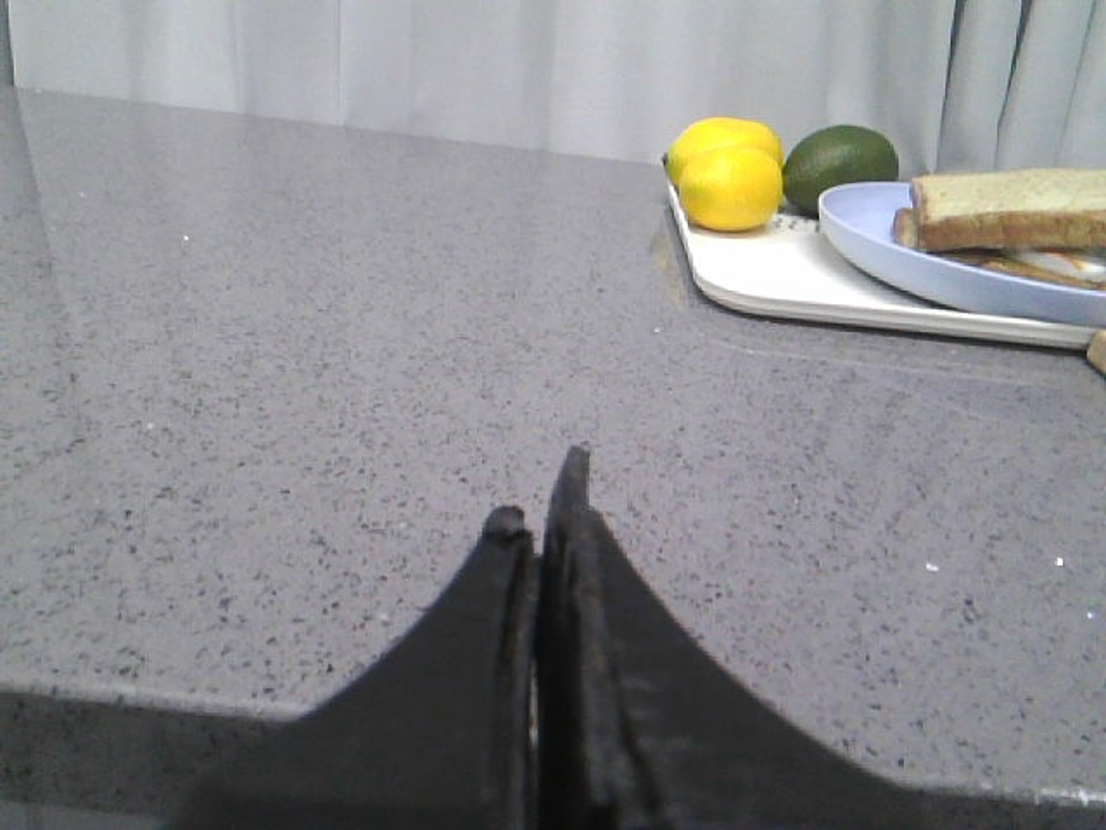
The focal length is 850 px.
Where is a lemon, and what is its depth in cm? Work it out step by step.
Position in the image: (731, 185)
Edges: (678, 188), (781, 188)
Size in the image = 781 - 678 = 103 px
Physical size ≈ 6.7 cm
Distance from the camera = focal length × physical size / size in the image = 850 × 6.7 / 103 = 55.3 cm
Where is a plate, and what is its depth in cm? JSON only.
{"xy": [1015, 294], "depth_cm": 42.3}
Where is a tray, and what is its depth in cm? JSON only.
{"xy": [781, 268], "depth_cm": 50.9}
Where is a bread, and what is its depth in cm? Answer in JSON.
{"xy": [1042, 206], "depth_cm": 46.1}
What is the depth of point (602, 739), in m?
0.070
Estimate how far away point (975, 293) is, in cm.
43.3
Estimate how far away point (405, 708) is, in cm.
6.9
